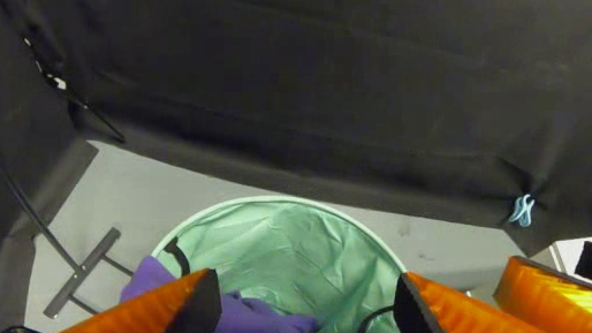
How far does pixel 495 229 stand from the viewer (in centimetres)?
109.3

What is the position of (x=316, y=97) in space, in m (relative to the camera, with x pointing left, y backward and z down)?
(-0.041, -0.744, -0.161)

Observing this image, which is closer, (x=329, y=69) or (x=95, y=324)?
(x=95, y=324)

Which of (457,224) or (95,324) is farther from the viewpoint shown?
(457,224)

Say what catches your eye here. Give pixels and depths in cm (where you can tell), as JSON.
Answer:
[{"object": "black cloth booth wall", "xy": [385, 28], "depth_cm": 58.0}, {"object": "round pale-green fabric laundry hamper", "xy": [316, 248]}, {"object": "pale floor", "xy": [120, 201], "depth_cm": 92.8}]

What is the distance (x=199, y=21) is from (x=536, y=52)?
643 millimetres

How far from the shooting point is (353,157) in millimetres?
916

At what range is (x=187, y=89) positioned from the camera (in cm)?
76.5

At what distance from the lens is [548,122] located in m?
0.68

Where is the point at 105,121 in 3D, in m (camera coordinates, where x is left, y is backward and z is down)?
(0.526, -0.912, -0.126)

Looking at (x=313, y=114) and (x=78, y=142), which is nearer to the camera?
(x=313, y=114)

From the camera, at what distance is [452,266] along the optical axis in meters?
0.99

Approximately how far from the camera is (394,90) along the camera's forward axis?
2.315 ft

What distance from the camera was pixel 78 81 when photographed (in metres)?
0.80

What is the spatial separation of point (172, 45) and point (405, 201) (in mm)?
783

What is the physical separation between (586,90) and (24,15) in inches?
49.31

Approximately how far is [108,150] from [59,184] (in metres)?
0.20

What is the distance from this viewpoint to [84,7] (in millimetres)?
599
